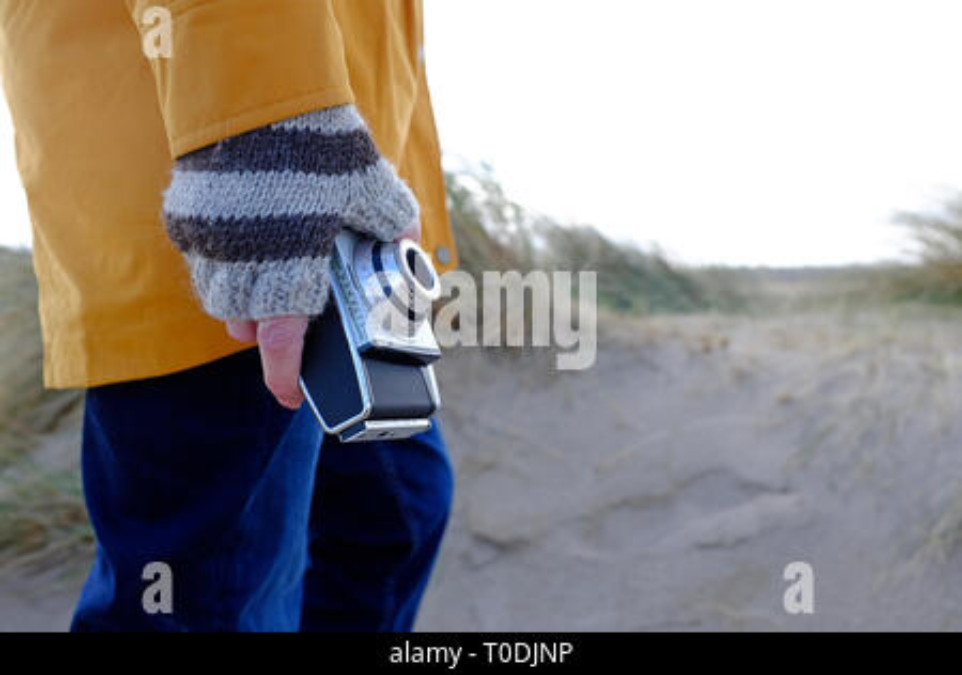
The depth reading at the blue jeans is 87.1 centimeters.
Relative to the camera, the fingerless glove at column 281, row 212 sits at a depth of 71.5 centimeters.
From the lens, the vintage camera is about 75.0 centimeters away.
